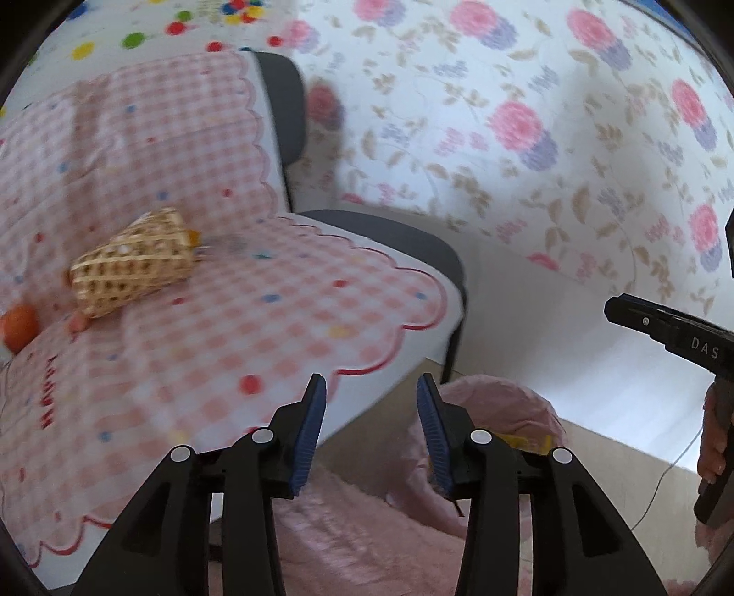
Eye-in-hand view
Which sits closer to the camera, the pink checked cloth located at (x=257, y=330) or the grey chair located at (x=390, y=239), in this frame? pink checked cloth
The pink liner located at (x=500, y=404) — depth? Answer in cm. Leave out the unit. 44.8
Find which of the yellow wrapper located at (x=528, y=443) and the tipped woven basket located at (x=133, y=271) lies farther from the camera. yellow wrapper
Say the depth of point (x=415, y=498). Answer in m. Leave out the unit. 0.300
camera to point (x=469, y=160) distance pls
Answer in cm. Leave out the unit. 50.7
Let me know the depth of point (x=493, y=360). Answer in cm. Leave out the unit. 72.6
